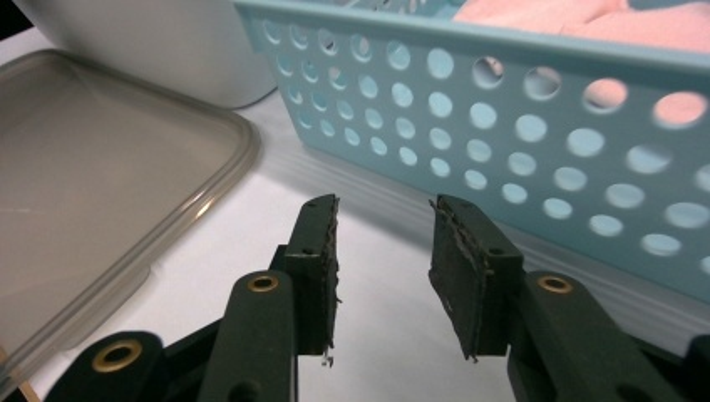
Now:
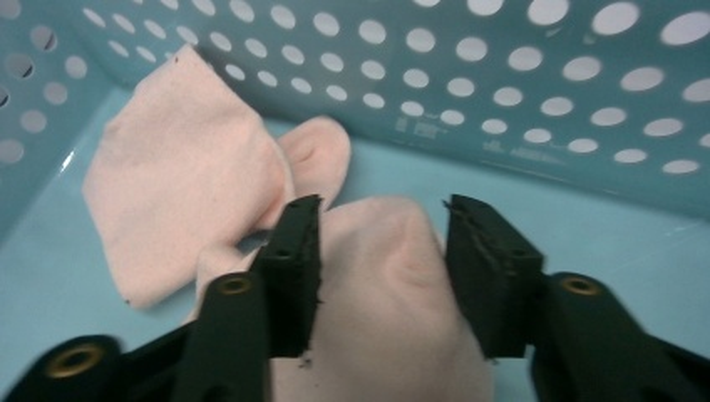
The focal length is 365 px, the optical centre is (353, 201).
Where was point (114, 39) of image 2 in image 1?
out of view
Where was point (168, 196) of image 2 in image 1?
[520, 20]
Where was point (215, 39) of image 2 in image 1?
out of view
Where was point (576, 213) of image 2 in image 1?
out of view
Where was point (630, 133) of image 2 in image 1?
out of view
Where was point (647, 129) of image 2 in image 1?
out of view
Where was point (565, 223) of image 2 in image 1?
out of view
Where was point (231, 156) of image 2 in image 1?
out of view
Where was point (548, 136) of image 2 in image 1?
out of view
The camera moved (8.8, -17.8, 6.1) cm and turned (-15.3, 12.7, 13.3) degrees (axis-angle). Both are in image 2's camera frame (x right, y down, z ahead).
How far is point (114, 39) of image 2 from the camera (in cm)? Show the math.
In image 1: out of view, so can't triangulate
Depth ≈ 15.5 cm
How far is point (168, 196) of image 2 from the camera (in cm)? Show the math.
In image 1: (520, 20)
Lens distortion: small
With the camera's turn undone = (520, 20) rotated by (15.3, -12.7, -13.3) degrees = (391, -136)
Parallax in y = -136 - 196 = -332 px
Pixels from centre = -136 - 201 = -337 px
Depth = (focal length · move down - pixels from centre · move ahead) / parallax = (365 · (-17.8) - (-337) · 6.1) / (-332) = (-6497 - (-2055.7)) / (-332) = -4441.3 / (-332) = 13.4 cm
